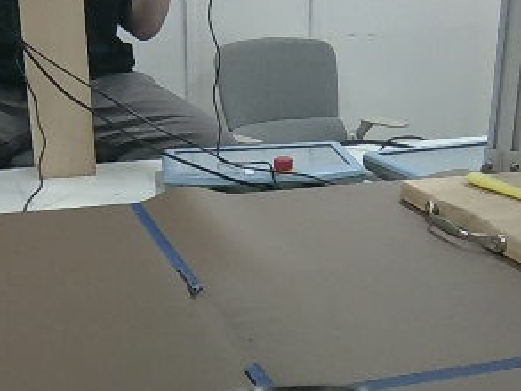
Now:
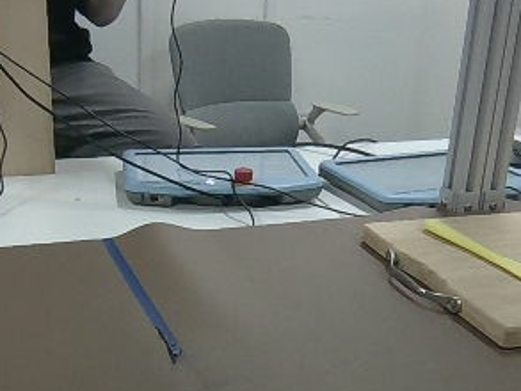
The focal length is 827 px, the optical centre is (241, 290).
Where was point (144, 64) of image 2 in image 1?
[192, 85]
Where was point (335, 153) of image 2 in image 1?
[379, 147]
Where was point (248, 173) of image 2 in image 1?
[288, 162]
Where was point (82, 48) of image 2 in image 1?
[125, 61]
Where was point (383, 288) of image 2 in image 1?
[421, 235]
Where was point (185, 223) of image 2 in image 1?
hidden
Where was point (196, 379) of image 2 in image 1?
[215, 310]
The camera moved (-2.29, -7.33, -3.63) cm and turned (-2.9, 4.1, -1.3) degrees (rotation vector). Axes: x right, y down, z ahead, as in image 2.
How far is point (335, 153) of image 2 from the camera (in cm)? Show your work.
In image 1: (379, 147)
Lens distortion: small
Corrected for the turn = (379, 147) rotated by (2.9, -4.1, 1.3) degrees = (324, 108)
Shift in y = 108 - 153 = -45 px
Pixels from centre = 108 - 290 = -182 px
Depth = (focal length · move down - pixels from centre · move ahead) / shift = (827 · (-7.33) - (-182) · (-3.63)) / (-45) = (-6061.91 - 660.66) / (-45) = -6722.57 / (-45) = 149.4 cm
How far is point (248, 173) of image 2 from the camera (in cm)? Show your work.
In image 1: (288, 162)
Lens distortion: small
Corrected for the turn = (288, 162) rotated by (2.9, -4.1, 1.3) degrees = (232, 119)
Shift in y = 119 - 173 = -54 px
Pixels from centre = 119 - 290 = -171 px
Depth = (focal length · move down - pixels from centre · move ahead) / shift = (827 · (-7.33) - (-171) · (-3.63)) / (-54) = (-6061.91 - 620.73) / (-54) = -6682.64 / (-54) = 123.8 cm
